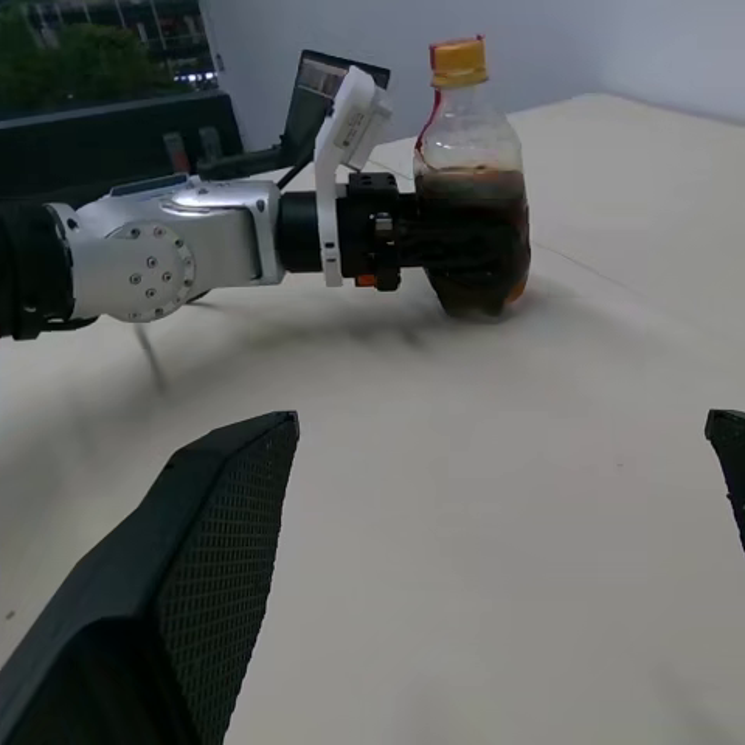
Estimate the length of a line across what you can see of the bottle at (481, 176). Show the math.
Actual size ≈ 6.5 cm
Endpoints: (415, 184), (521, 172)
Size in pixels = √((521 - 415)² + (184 - 172)²) = 107 px
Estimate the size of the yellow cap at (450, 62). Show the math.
Actual size ≈ 3.0 cm
Endpoints: (431, 65), (484, 59)
Size in pixels = √((484 - 431)² + (65 - 59)²) = 53 px
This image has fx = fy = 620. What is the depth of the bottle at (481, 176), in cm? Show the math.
Depth = focal length × actual size / size in pixels = 620 × 6.5 / 107 = 37.7 cm
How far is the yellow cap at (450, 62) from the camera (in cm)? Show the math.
Depth = focal length × actual size / size in pixels = 620 × 3.0 / 53 = 35.1 cm
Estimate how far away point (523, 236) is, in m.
0.388
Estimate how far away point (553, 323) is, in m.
0.398
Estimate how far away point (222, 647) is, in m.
0.069
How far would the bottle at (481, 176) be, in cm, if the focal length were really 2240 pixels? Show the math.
Depth = focal length × actual size / size in pixels = 2240 × 6.5 / 107 = 136.1 cm
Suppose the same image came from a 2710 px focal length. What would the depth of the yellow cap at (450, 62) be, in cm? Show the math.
Depth = focal length × actual size / size in pixels = 2710 × 3.0 / 53 = 153.4 cm
